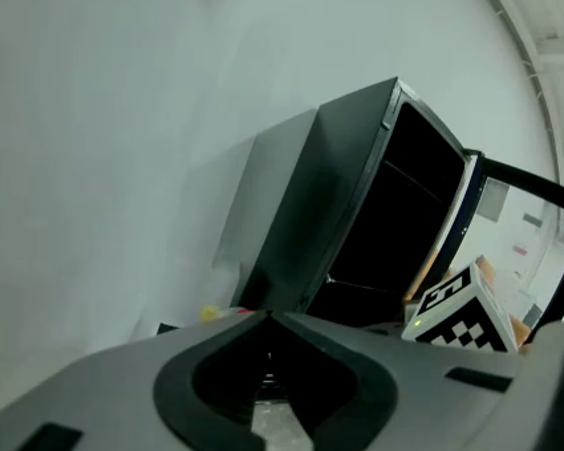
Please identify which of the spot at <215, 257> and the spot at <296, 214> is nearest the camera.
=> the spot at <296, 214>
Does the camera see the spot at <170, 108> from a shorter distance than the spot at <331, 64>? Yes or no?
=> yes
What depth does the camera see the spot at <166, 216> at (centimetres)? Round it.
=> 53 centimeters
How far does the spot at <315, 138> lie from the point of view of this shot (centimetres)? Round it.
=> 59 centimeters
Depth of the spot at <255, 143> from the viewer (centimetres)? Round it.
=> 62 centimeters
